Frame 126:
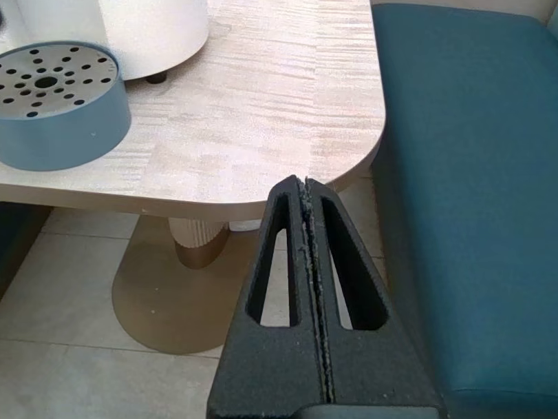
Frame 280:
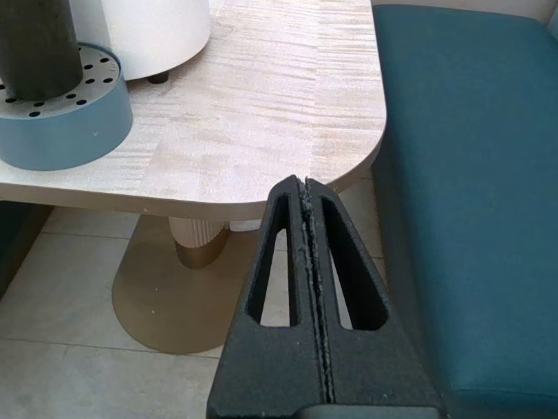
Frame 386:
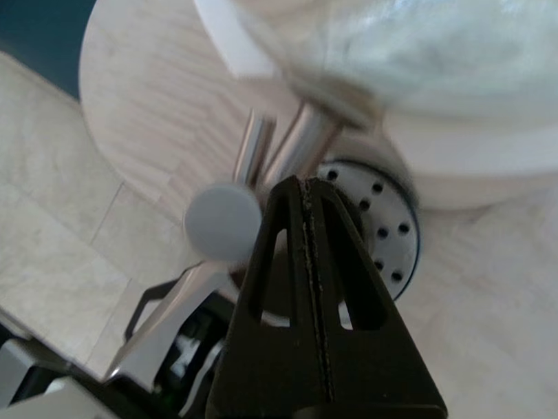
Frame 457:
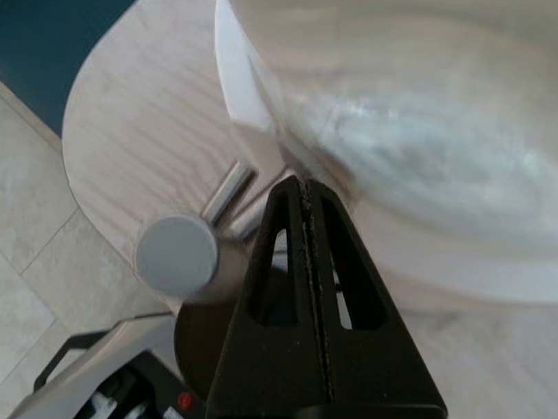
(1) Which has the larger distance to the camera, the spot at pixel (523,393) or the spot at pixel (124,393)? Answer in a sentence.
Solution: Of the pair the spot at pixel (523,393) and the spot at pixel (124,393), the one farther out is the spot at pixel (124,393).
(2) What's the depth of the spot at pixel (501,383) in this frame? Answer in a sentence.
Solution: In this image, the depth of the spot at pixel (501,383) is roughly 33 centimetres.
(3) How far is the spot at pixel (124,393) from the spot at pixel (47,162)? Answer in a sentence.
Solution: The straight-line distance between the spot at pixel (124,393) and the spot at pixel (47,162) is 77 centimetres.
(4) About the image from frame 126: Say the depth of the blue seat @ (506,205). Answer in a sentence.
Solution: The blue seat @ (506,205) has a depth from the camera of 77 centimetres.
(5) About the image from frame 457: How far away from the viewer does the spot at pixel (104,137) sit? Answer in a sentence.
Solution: The spot at pixel (104,137) has a depth from the camera of 45 centimetres.
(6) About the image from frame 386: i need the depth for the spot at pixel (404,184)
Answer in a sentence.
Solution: From the lens, the spot at pixel (404,184) is about 32 centimetres away.
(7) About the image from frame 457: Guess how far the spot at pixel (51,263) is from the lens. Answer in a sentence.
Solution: The camera is separated from the spot at pixel (51,263) by 125 centimetres.
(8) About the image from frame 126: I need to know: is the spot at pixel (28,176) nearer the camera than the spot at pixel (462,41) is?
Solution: yes
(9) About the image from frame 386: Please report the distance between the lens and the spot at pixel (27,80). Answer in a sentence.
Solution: By my estimate, the spot at pixel (27,80) is 150 centimetres from the camera.
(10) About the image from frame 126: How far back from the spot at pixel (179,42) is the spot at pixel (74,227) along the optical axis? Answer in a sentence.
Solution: Compared with the spot at pixel (179,42), the spot at pixel (74,227) is farther from the lens by 80 centimetres.
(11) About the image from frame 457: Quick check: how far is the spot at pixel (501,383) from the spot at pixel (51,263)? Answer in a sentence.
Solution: The vector from the spot at pixel (501,383) to the spot at pixel (51,263) has a length of 123 centimetres.
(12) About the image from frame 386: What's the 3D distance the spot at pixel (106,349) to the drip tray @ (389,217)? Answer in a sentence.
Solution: The distance from the spot at pixel (106,349) to the drip tray @ (389,217) is 128 centimetres.
